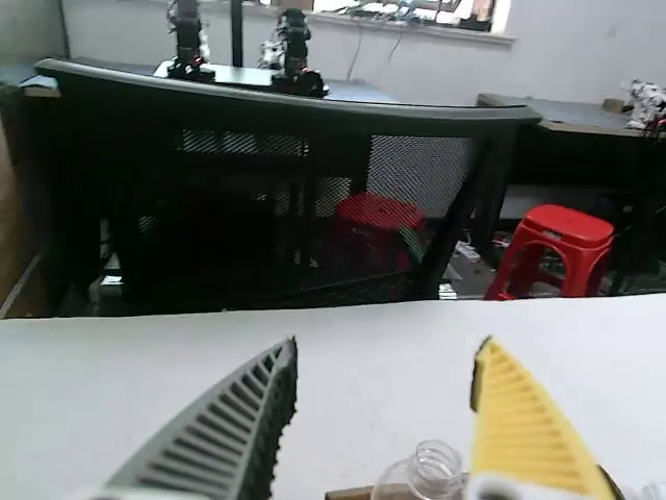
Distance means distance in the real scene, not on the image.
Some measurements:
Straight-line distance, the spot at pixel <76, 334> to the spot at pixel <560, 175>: 206 centimeters.
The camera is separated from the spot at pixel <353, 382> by 36 centimeters.
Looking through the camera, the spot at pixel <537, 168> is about 201 centimeters away.
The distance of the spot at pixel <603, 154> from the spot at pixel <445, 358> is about 199 centimeters.
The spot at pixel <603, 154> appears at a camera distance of 201 centimeters.
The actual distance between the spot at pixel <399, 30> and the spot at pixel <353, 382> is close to 200 centimeters.
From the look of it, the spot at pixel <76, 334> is 40 centimeters from the camera.
